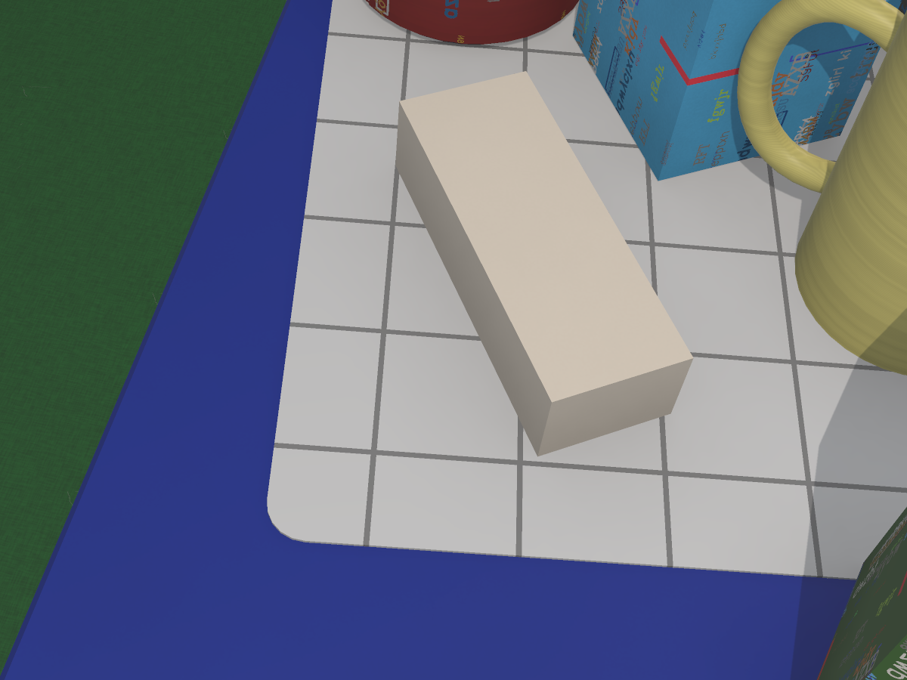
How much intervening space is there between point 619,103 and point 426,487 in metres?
0.15

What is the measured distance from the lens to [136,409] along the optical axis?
367 millimetres

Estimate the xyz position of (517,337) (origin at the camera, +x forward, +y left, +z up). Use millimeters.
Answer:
(355, -17, 1)

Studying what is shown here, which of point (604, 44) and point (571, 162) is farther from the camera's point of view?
point (604, 44)

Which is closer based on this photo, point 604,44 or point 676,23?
point 676,23

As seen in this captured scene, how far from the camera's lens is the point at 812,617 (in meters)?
0.35

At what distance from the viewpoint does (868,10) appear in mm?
348

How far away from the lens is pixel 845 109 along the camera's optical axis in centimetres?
43.2

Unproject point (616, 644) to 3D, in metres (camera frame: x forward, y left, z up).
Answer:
(0.339, -0.041, -0.077)

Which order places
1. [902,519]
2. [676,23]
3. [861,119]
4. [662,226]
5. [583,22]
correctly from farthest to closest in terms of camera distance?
[583,22] → [662,226] → [676,23] → [861,119] → [902,519]

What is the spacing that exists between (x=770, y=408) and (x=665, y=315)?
47mm

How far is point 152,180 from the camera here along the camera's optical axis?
4.582ft

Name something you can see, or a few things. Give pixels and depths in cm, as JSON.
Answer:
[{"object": "block", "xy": [538, 263], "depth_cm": 36.8}]

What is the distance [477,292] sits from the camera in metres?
0.38

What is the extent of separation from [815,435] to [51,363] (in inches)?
39.66

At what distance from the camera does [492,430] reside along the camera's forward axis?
37.1 cm

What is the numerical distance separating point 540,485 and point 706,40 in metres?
0.13

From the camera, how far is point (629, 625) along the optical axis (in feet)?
1.12
